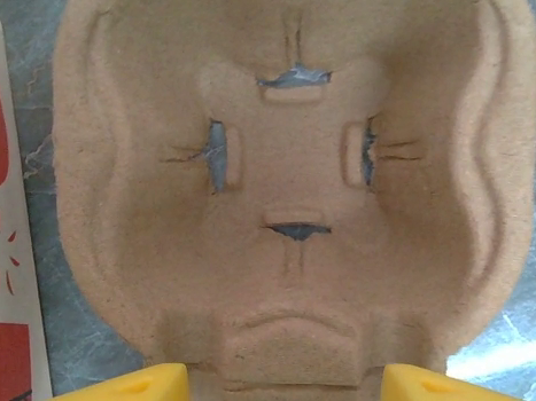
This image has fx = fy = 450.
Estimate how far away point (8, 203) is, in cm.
13.4
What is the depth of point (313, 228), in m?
0.134
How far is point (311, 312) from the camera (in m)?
0.095
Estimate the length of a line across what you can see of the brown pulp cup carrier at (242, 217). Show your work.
Actual span ≈ 10.0 cm
Edges: (59, 217), (531, 217)
Span in the image = 531 − 59 = 472 px
